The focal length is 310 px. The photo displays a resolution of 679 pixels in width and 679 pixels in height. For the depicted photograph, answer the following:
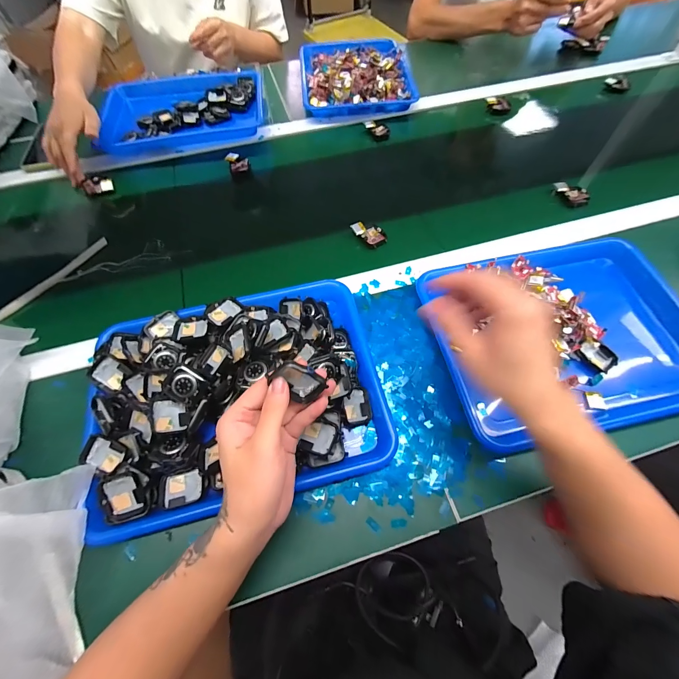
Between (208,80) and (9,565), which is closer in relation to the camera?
(9,565)

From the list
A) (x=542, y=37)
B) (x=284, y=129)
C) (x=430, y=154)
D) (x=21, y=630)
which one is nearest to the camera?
(x=21, y=630)

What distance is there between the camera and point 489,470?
345 millimetres

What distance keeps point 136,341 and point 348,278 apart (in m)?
0.29

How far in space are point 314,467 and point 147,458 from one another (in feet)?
0.56

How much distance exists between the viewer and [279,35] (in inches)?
32.41

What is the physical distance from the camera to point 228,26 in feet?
2.26

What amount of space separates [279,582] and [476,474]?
9.25 inches

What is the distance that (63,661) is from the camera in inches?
10.24

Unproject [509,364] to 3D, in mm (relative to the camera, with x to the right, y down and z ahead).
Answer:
(130, 19, 235)

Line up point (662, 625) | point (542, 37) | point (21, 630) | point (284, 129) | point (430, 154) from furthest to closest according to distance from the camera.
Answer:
point (542, 37)
point (430, 154)
point (284, 129)
point (21, 630)
point (662, 625)

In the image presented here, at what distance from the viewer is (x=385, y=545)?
31.2cm

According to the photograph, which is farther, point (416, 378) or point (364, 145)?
point (364, 145)

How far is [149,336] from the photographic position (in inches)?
15.07

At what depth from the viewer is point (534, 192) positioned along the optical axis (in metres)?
0.55

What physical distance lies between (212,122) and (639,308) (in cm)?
82.2

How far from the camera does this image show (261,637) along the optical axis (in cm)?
41.1

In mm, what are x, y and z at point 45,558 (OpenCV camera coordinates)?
(-266, 198, 276)

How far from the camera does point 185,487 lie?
324 mm

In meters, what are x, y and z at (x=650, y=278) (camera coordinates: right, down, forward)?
(0.436, -0.086, 0.428)

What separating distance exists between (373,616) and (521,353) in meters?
0.35

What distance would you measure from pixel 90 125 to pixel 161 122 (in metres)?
0.12

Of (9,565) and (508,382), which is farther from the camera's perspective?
(9,565)
